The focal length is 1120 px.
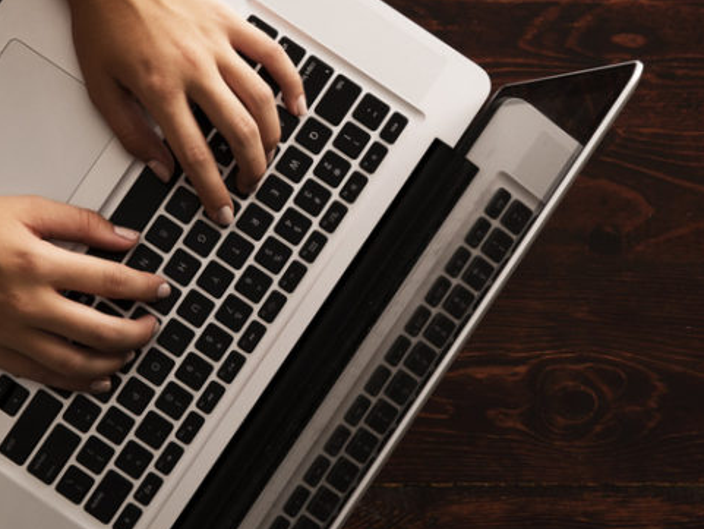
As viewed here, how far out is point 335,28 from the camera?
2.67 feet

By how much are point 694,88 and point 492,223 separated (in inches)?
11.5

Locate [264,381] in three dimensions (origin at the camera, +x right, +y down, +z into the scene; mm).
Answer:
(-62, 82, 791)

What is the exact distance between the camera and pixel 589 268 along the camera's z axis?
3.04 feet

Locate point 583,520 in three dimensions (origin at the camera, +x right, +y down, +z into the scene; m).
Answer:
(0.19, 0.21, 0.93)

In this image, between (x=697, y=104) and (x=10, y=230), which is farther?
(x=697, y=104)

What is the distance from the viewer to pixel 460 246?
2.46 feet

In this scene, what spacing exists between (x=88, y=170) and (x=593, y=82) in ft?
1.17

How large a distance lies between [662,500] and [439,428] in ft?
0.63

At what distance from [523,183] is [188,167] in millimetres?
234

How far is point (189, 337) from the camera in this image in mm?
795

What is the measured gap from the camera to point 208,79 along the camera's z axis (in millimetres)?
780

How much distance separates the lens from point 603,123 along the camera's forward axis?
67cm

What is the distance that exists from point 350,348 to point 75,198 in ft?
0.74

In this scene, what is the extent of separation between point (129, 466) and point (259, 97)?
0.28 m

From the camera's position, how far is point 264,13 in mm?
820

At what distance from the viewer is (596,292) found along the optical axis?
0.93m

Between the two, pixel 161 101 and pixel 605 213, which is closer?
pixel 161 101

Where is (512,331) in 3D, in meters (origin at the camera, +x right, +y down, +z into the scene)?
(0.13, 0.05, 0.92)

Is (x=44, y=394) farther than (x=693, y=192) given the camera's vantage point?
No

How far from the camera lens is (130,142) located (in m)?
0.79
